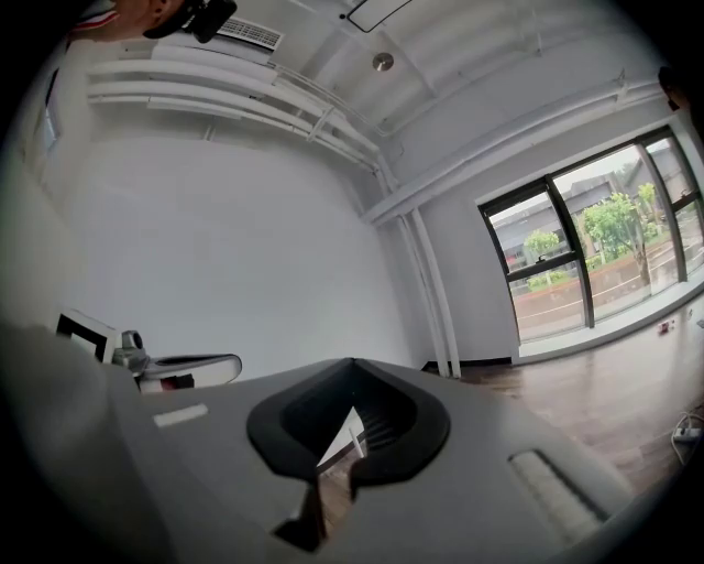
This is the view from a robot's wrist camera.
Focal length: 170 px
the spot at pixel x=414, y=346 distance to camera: 72.3in
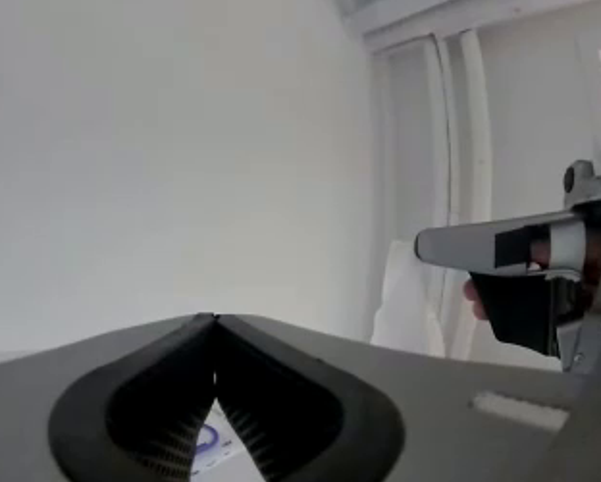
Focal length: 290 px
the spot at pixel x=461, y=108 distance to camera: 50.6in
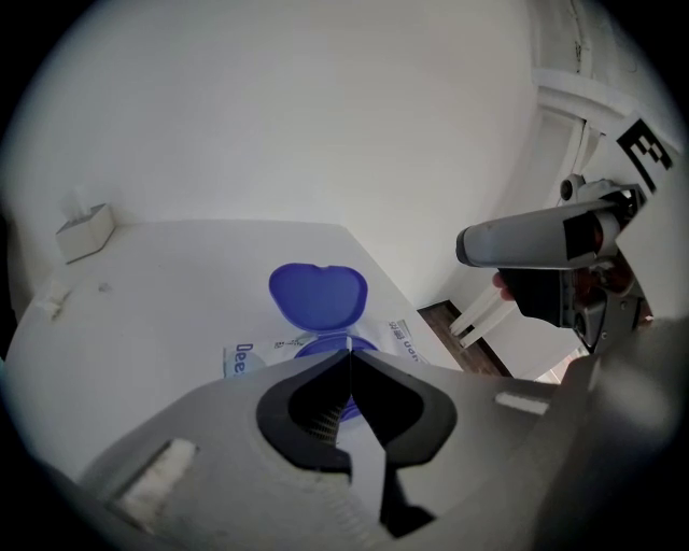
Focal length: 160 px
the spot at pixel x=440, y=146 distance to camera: 16.8in
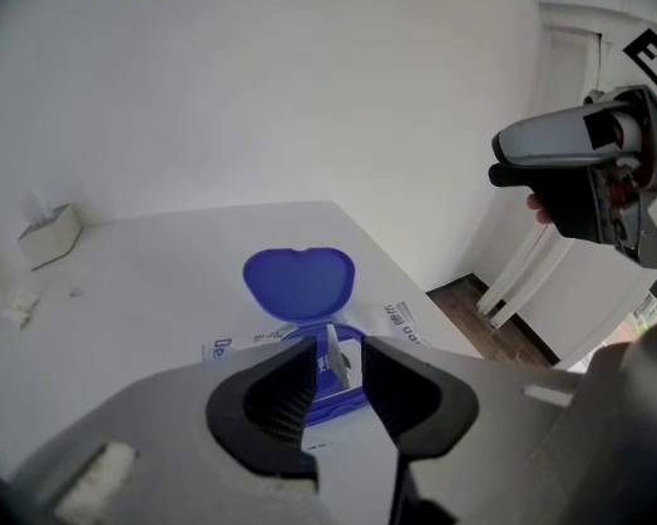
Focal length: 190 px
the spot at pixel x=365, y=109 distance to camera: 14.4in
